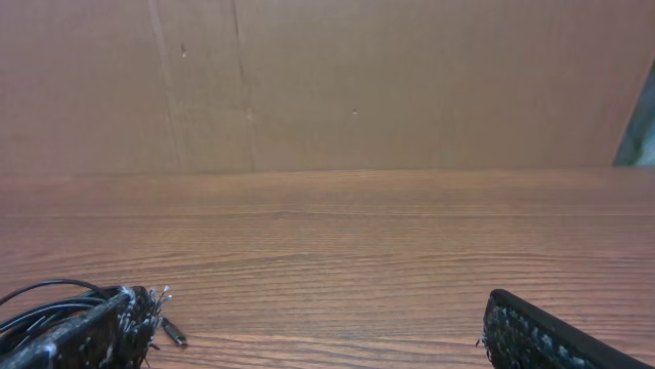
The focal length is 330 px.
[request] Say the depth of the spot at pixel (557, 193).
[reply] 52 cm.
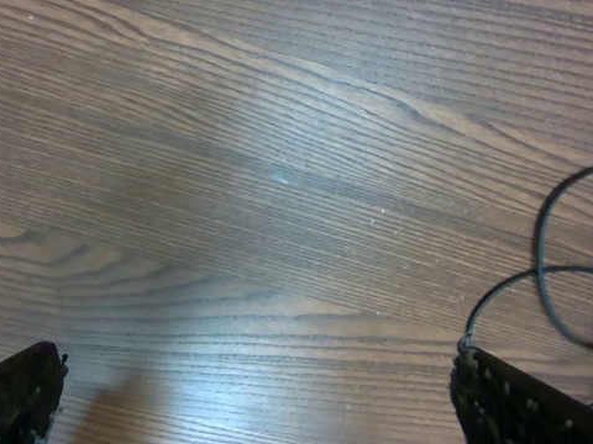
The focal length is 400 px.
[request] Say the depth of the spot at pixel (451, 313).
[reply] 33 cm.
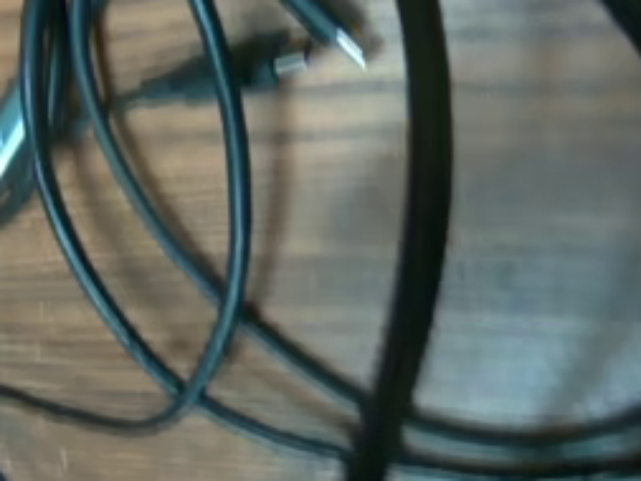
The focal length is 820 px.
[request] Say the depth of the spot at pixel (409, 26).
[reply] 16 cm.
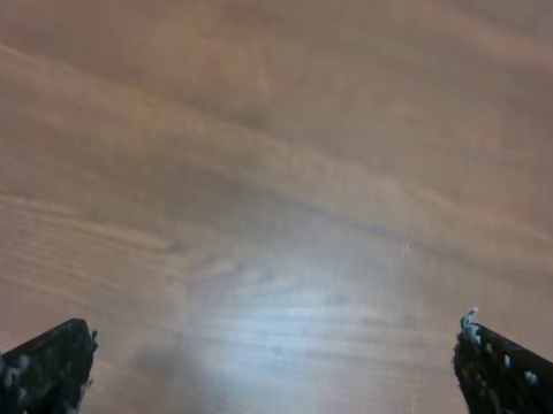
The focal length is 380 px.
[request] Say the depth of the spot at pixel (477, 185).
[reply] 48 cm.
